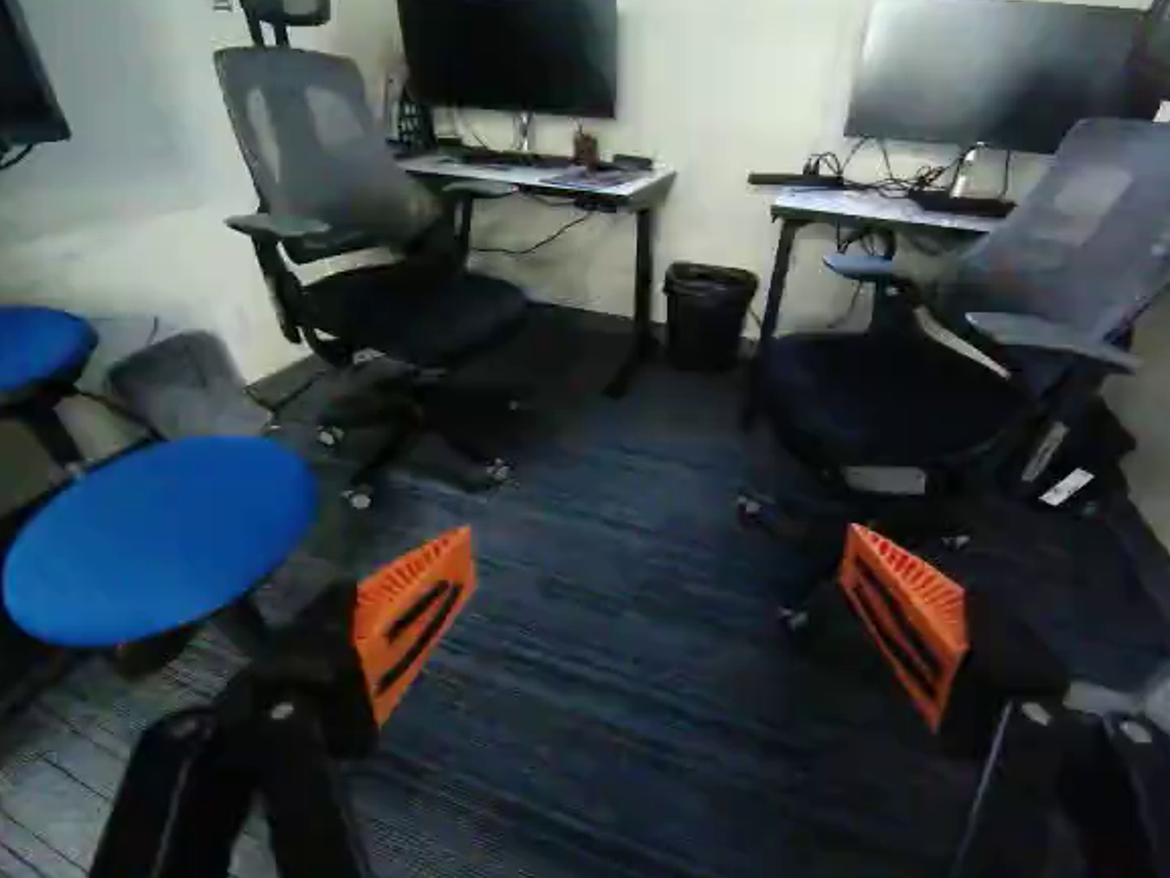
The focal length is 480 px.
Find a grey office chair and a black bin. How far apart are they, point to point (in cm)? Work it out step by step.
Grey office chair: at (329, 134), depth ≈ 121.3 cm
Black bin: at (708, 319), depth ≈ 203.2 cm
Difference in the image plane ≈ 109.6 cm
Depth difference = 203.2 − 121.3 = 81.9 cm
Distance = √(difference in the image plane² + depth difference²) = √(109.6² + 81.9²) = 136.8 cm
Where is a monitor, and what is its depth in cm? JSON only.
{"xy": [505, 51], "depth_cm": 173.2}
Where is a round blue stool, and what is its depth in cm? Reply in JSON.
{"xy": [163, 538], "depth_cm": 57.1}
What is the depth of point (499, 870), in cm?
75.6
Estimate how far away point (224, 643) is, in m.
1.02
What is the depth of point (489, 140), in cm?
214.8
